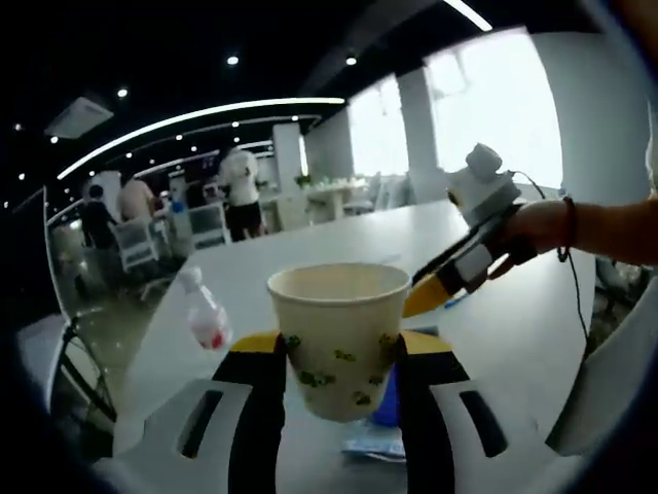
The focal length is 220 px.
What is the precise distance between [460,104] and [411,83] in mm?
943

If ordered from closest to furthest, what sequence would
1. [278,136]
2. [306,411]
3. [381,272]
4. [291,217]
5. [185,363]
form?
1. [381,272]
2. [306,411]
3. [185,363]
4. [291,217]
5. [278,136]

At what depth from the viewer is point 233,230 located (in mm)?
2512

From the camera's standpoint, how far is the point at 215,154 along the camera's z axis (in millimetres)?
2594

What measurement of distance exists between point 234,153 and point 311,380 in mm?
2765

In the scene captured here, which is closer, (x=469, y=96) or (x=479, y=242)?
(x=479, y=242)

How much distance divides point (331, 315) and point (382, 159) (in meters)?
4.016

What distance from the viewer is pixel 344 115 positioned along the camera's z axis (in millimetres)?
4440

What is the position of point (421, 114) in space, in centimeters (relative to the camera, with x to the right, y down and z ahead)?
(118.5, -179.0, 257.8)

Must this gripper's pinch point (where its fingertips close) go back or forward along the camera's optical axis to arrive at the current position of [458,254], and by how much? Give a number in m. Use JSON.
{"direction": "forward", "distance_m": 0.060}

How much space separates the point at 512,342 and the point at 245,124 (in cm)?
580.1

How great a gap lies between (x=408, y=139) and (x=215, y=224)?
2.899 meters

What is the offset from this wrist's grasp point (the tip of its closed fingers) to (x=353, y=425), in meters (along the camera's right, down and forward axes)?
(0.020, 0.158, 0.056)

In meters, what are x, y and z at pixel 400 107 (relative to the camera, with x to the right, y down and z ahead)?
(0.984, -2.086, 2.873)

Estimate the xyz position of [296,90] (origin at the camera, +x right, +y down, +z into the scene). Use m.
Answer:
(-0.798, -2.918, 3.460)

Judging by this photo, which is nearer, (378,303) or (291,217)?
(378,303)

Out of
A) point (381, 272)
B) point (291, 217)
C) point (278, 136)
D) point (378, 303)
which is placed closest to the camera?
point (378, 303)

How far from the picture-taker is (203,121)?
3736mm

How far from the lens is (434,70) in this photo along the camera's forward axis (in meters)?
2.046

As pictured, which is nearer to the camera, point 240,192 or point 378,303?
point 378,303

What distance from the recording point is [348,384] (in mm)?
85

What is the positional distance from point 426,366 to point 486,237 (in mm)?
158

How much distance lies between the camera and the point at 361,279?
0.438 feet

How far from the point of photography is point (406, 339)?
0.309ft

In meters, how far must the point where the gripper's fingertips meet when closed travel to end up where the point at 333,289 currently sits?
0.022

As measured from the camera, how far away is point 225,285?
0.564 meters

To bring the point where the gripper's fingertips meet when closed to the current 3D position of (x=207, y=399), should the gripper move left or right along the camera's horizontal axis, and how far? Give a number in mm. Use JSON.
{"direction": "left", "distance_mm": 40}
